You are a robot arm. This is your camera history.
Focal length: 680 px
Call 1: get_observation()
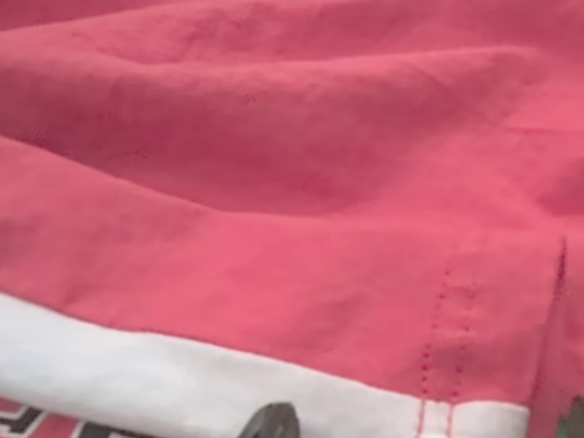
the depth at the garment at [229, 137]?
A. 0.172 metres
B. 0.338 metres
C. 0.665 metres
A
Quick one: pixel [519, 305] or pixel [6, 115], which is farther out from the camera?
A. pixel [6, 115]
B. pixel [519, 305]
A
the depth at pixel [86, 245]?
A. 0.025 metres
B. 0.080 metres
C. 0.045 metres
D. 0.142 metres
D
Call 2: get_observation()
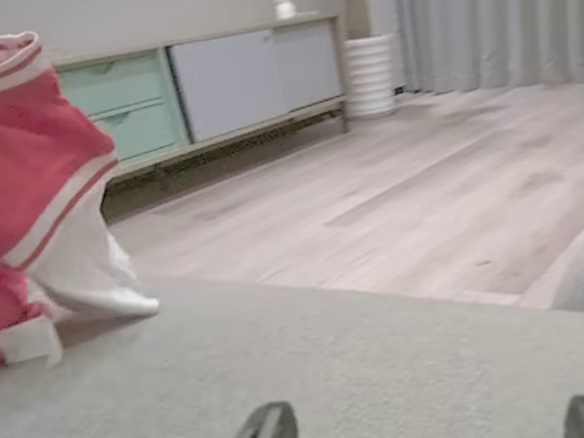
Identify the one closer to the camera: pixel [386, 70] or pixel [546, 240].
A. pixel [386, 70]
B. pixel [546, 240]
B
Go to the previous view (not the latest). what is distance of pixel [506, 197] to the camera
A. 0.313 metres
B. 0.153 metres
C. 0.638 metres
B
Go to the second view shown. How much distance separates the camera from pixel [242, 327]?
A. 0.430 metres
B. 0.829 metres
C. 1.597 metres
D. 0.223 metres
A
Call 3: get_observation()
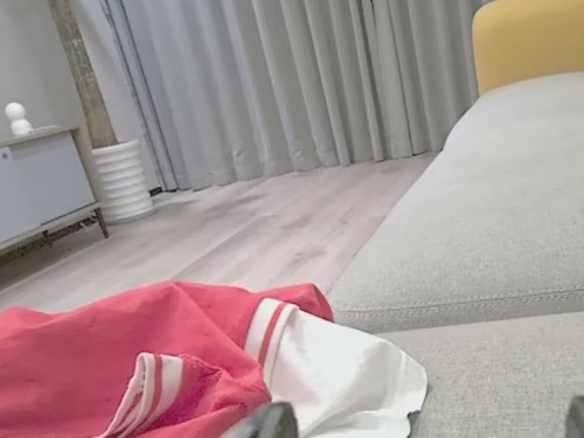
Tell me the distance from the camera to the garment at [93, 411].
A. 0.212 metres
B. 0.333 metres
B
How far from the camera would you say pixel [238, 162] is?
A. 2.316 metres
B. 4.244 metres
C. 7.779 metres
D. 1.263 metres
B
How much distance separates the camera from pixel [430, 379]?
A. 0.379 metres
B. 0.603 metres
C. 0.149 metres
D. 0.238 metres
A
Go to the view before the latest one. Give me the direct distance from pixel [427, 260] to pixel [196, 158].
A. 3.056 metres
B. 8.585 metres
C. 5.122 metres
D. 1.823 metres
D
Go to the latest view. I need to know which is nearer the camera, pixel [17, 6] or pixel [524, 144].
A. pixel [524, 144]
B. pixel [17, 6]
A
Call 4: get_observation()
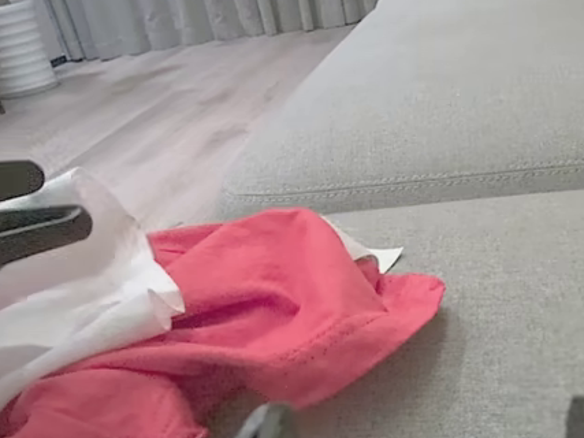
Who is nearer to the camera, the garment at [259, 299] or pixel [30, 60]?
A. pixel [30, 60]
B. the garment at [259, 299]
B
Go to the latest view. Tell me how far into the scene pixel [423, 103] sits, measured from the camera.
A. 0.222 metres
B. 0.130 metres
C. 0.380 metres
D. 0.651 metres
D
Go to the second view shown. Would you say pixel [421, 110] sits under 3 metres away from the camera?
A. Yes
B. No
B
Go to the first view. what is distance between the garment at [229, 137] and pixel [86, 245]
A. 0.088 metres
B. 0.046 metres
B
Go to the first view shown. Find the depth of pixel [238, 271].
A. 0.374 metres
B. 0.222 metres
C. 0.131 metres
C
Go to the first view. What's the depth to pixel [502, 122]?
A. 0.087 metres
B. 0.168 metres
B
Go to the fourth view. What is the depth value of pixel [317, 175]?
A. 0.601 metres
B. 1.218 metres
A
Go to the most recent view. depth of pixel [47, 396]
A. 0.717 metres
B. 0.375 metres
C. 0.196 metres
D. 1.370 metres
C
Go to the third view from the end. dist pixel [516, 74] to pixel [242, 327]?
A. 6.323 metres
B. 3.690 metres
B
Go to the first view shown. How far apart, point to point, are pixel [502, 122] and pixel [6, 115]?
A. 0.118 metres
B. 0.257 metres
A
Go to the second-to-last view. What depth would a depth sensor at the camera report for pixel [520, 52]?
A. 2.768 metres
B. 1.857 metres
A
